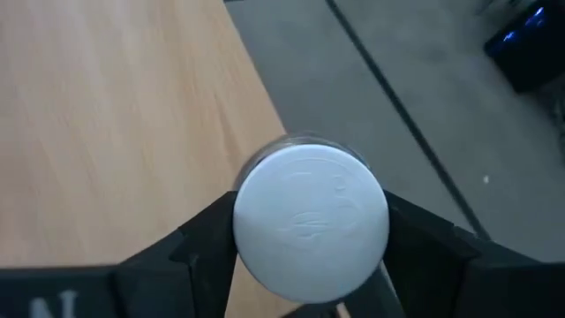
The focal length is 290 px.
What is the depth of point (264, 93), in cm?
27.2
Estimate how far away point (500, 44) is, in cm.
160.8
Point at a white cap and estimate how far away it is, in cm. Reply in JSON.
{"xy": [311, 210], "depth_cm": 8.6}
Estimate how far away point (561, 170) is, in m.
1.49
